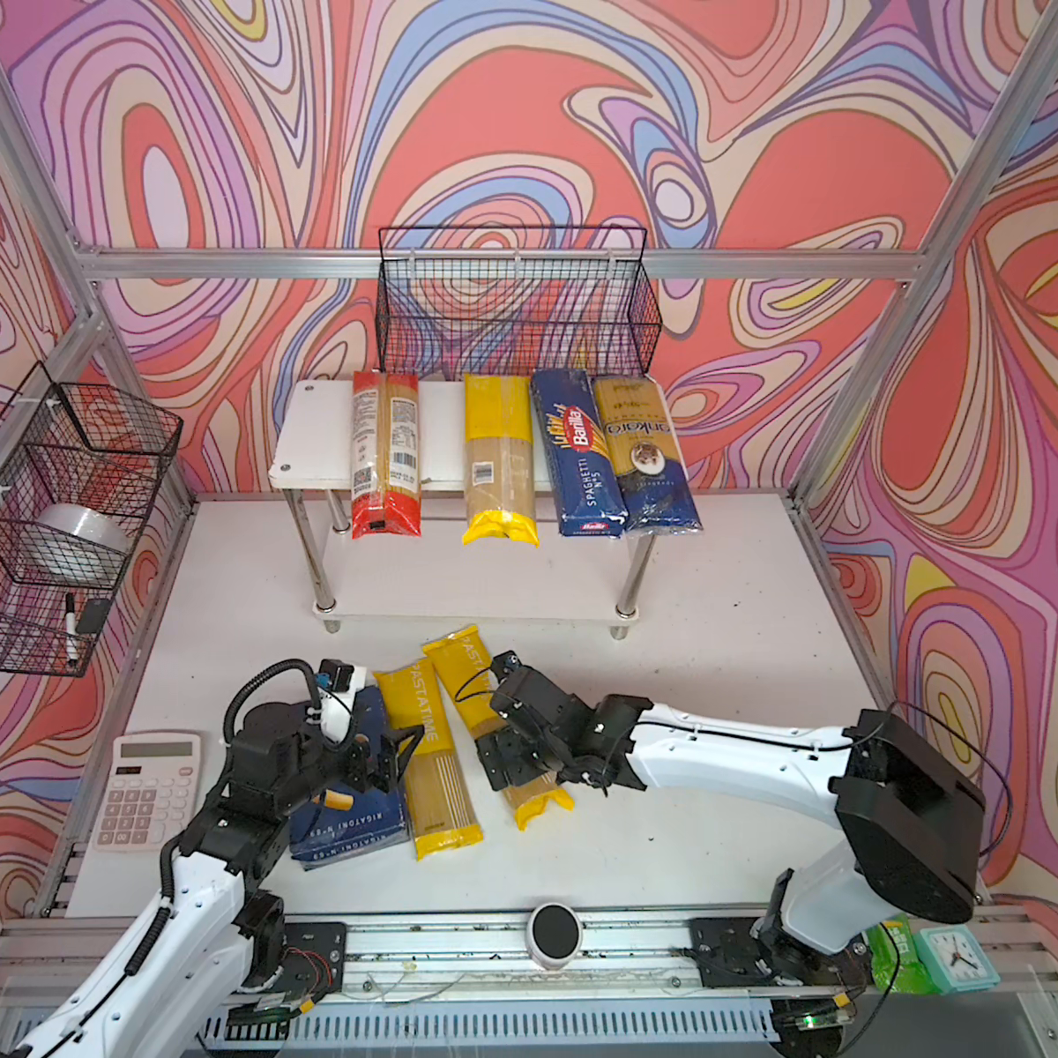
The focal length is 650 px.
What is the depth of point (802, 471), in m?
1.247
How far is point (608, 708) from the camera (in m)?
0.635
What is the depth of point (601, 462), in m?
0.739
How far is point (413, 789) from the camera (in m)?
0.857
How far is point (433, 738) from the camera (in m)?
0.895
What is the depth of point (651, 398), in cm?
85.3
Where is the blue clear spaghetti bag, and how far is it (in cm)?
(658, 495), 73.0 cm
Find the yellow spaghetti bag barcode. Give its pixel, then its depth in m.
(500, 409), 0.810 m
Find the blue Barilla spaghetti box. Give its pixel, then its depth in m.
(591, 502), 0.692 m
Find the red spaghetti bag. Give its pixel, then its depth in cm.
(387, 422), 78.8 cm
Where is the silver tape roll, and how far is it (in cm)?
(71, 526), 75.0 cm
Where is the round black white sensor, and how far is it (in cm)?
(555, 929), 72.6 cm
